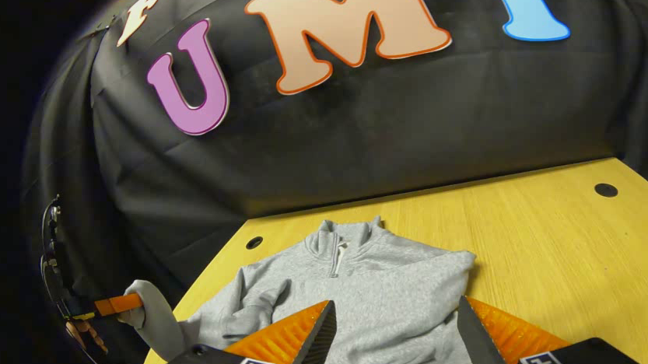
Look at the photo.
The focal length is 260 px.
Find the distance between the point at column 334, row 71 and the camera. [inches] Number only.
18.6
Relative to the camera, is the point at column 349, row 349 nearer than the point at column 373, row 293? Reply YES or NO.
YES.
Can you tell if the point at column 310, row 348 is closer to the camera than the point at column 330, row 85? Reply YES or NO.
YES.
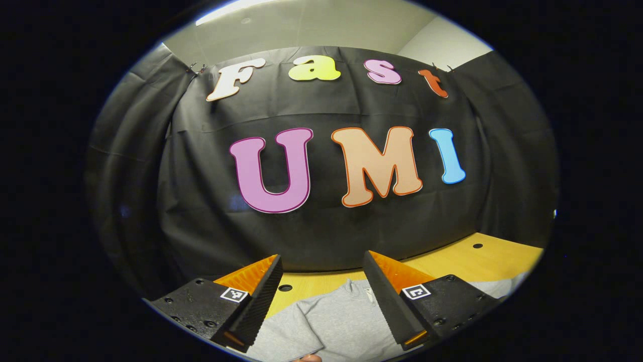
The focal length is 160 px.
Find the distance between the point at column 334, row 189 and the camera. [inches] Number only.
21.9
